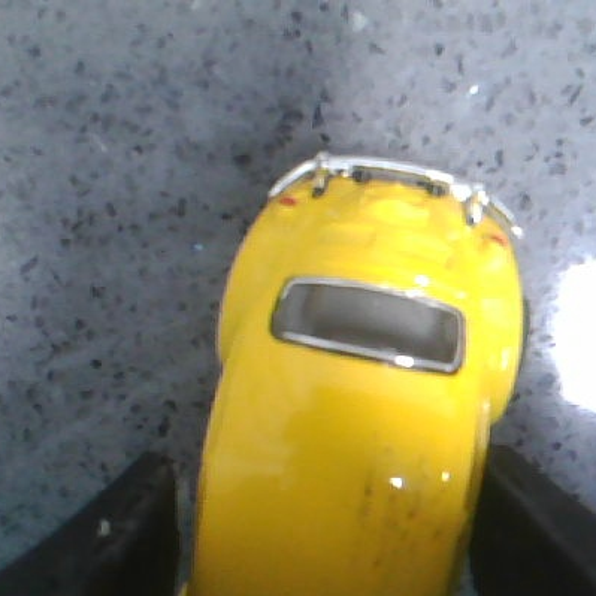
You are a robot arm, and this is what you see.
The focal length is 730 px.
whats the distance to the yellow beetle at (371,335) from the gripper fingers
(Unit: meters) 0.038 m.
